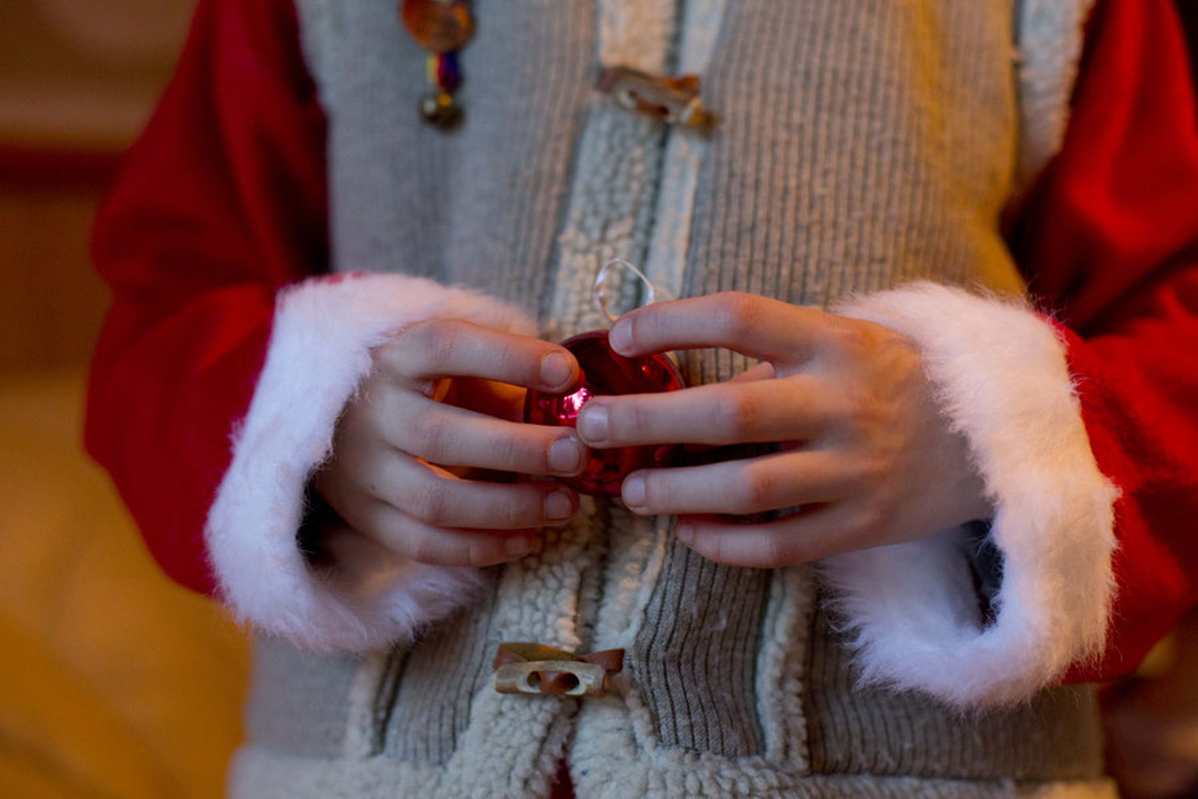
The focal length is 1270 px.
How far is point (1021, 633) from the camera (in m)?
0.42
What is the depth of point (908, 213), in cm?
48.5
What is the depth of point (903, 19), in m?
0.49
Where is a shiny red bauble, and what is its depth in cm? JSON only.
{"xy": [598, 384], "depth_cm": 42.7}
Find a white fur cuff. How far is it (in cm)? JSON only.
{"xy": [1029, 516], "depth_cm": 41.6}
